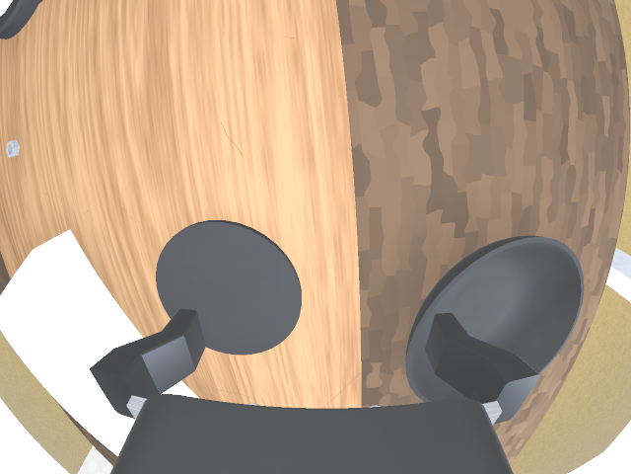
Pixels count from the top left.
Q: what is distance between the bowl at (502, 306) and the nut at (13, 148)
A: 39.1 cm
Q: What is the distance between the camera and the bowl at (502, 306)?
A: 17.8 cm
Q: Give the depth of the coaster at (231, 285) relative to the camera.
A: 17.3 cm
Q: Given the box at (69, 333) and the point at (184, 328), return the one farther from the camera.
A: the box at (69, 333)
